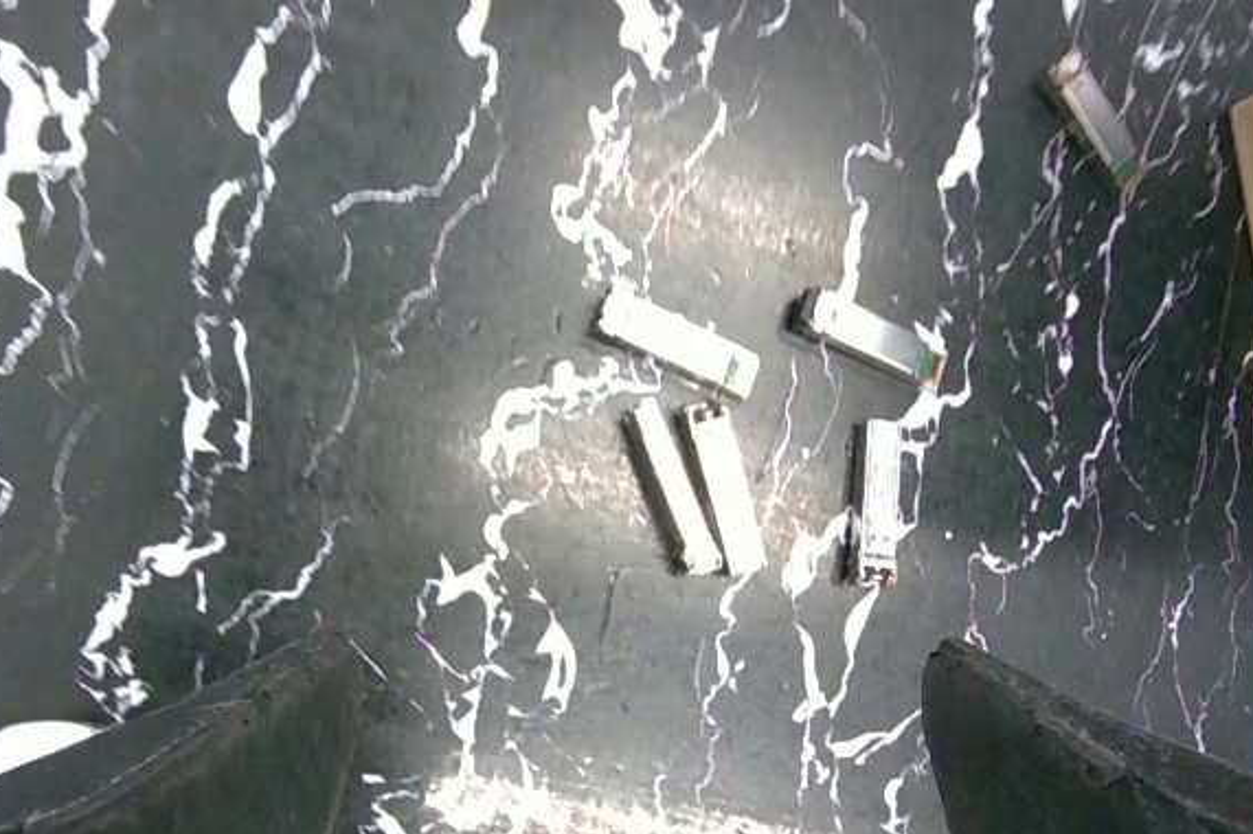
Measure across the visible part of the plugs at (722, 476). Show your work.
Actual size ≈ 5.7 cm
Edge pixels: (702, 404), (749, 573)
Size in pixels = √((749 - 702)² + (573 - 404)²) = 175 px
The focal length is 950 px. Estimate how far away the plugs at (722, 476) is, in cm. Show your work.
Distance from the camera = focal length × actual size / size in pixels = 950 × 5.7 / 175 = 30.9 cm
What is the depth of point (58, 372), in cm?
26.5
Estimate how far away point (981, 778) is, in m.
0.123
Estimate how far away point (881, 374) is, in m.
0.332
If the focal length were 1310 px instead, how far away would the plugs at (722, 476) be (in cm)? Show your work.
Distance from the camera = focal length × actual size / size in pixels = 1310 × 5.7 / 175 = 42.7 cm
